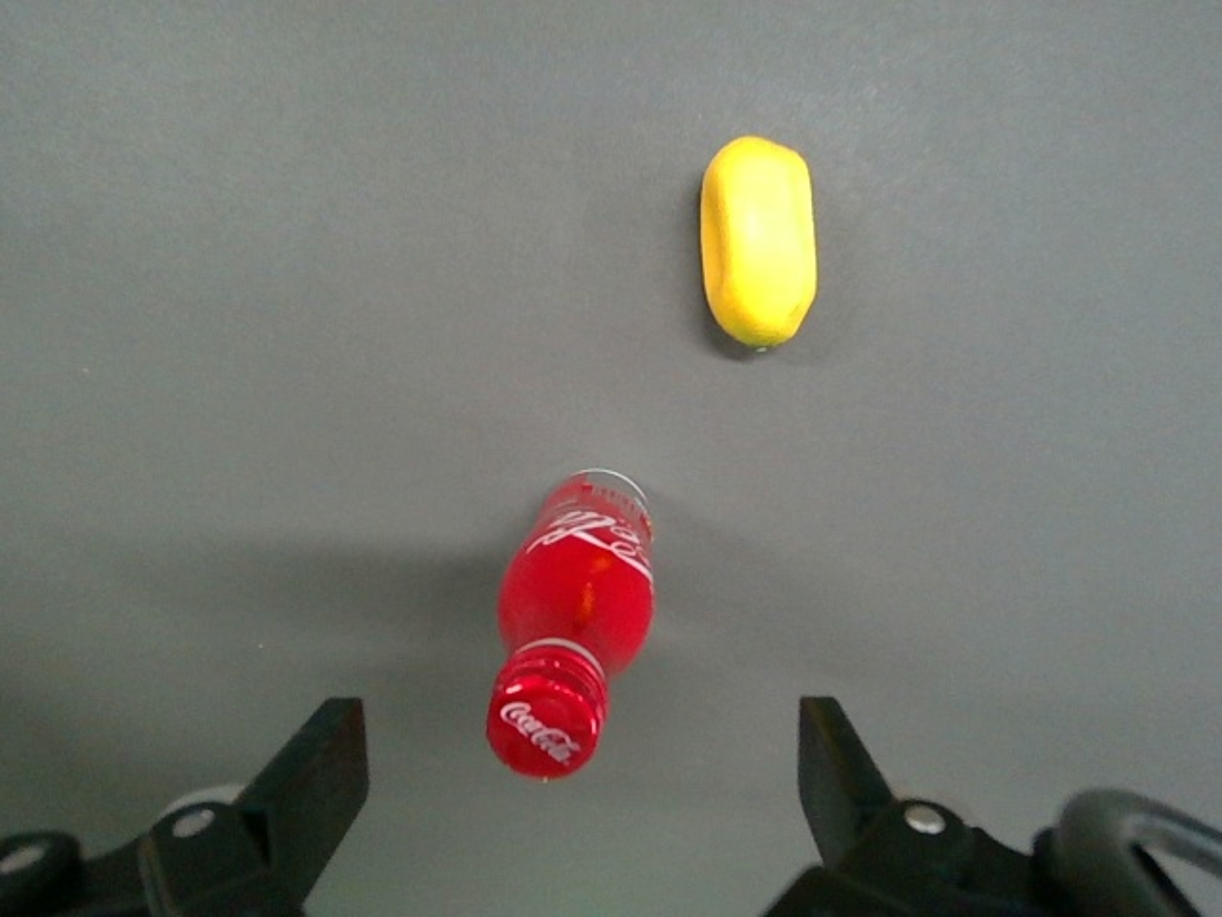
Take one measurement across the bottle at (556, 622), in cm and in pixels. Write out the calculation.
True size: about 4.7 cm
Edges: (499, 617), (647, 631)
Apparent size = sqrt((647 - 499)^2 + (631 - 617)^2) = 149 px
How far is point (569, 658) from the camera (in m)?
0.181
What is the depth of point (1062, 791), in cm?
37.5
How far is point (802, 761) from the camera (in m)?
0.139
